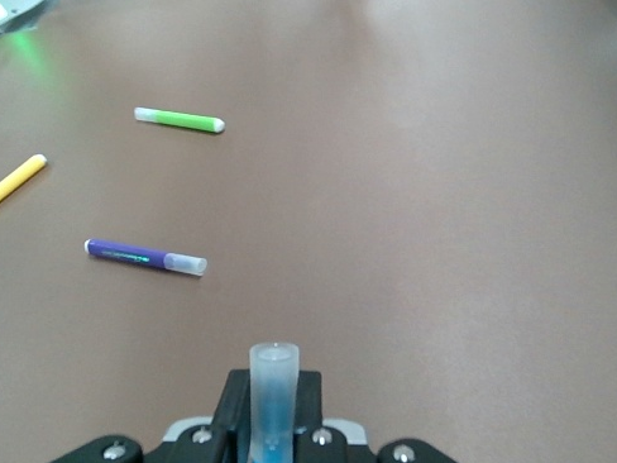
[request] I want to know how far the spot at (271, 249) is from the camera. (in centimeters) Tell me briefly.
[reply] Roughly 42.6 cm from the viewpoint.
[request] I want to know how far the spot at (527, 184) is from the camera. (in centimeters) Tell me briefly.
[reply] Roughly 41.1 cm from the viewpoint.
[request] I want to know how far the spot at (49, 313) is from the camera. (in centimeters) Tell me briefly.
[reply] Roughly 43.5 cm from the viewpoint.
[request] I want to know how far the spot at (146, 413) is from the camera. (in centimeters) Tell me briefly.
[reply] Roughly 35.3 cm from the viewpoint.
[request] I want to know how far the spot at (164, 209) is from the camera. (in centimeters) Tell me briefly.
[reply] Roughly 49.0 cm from the viewpoint.
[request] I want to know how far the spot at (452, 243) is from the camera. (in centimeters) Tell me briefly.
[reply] Roughly 39.0 cm from the viewpoint.
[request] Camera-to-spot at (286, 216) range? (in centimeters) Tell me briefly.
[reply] Maybe 44.8 cm.
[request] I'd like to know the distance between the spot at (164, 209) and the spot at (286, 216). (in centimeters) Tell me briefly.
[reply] roughly 13.1 cm
